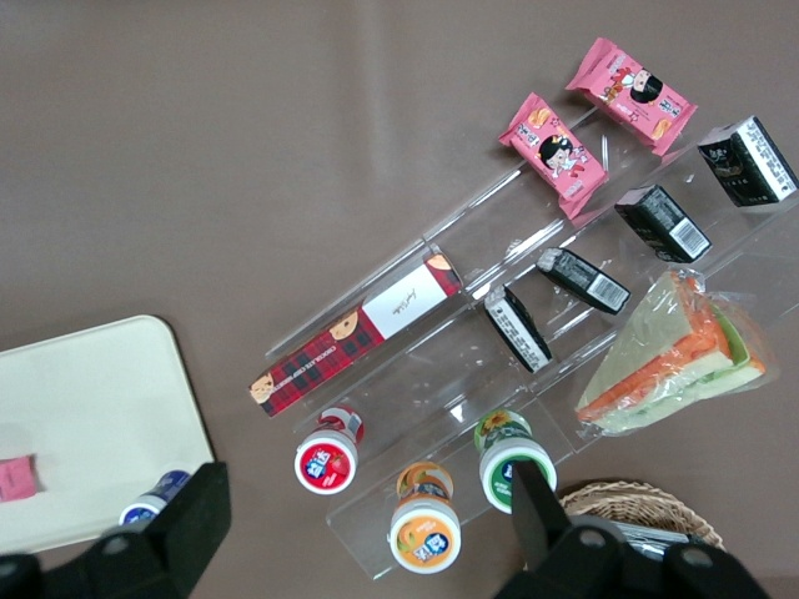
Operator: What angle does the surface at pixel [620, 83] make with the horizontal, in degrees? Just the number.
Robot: 2
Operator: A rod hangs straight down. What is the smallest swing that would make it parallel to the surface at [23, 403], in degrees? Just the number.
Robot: 89
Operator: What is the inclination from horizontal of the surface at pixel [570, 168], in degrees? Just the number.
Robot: 2
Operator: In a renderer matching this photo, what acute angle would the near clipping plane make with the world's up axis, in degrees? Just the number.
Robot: 82
